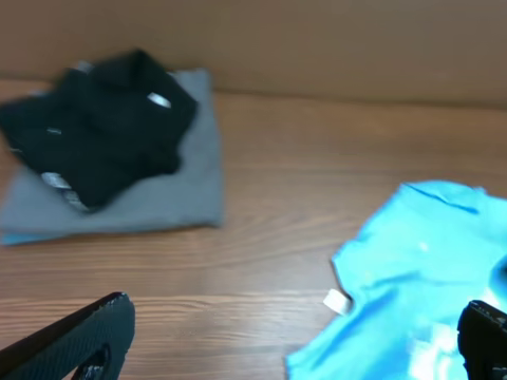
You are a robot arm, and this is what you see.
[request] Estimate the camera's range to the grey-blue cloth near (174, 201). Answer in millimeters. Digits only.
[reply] 481
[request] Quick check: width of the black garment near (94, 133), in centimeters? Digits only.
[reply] 22.2
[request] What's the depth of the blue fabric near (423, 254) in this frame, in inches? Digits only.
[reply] 22.4
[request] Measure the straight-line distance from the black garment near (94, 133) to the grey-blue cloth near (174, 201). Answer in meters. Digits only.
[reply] 0.132
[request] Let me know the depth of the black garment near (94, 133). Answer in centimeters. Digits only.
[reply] 43.7
